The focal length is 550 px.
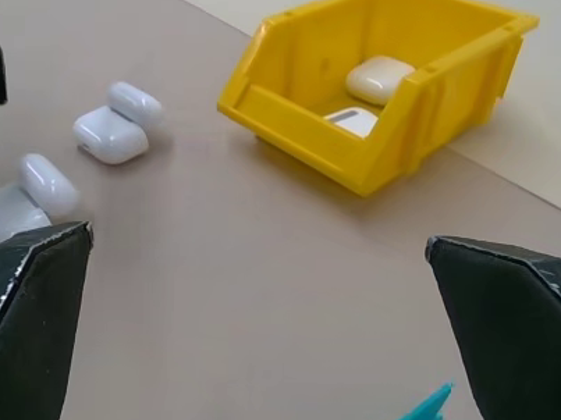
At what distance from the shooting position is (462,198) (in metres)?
0.329

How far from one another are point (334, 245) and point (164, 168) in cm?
11.7

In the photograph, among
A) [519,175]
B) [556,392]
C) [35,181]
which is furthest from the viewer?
[519,175]

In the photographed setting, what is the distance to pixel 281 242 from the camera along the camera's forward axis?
11.47 inches

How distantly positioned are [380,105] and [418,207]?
105mm

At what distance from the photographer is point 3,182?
315 mm

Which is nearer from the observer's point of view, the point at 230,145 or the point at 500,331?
the point at 500,331

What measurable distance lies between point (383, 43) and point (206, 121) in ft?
0.495

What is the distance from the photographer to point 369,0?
40.3 centimetres

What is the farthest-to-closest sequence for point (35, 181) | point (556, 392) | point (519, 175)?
point (519, 175)
point (35, 181)
point (556, 392)

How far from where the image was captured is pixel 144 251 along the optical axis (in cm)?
28.1

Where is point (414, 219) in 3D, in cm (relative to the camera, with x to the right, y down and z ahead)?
(7.3, 0.5, 31.2)

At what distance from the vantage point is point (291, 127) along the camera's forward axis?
1.039 feet

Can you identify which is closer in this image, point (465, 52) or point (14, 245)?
point (14, 245)

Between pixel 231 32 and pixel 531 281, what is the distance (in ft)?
1.526

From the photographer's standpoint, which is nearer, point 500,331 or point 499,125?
point 500,331

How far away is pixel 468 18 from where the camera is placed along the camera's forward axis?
38.1 centimetres

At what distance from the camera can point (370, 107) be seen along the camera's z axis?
1.296ft

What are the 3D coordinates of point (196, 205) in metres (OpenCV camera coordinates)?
(-0.048, -0.003, 0.311)

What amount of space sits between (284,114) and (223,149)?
55 mm

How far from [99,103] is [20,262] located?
0.343 metres

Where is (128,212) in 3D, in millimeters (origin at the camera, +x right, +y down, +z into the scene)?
(-86, 1, 304)

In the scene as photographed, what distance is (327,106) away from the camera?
0.399 meters
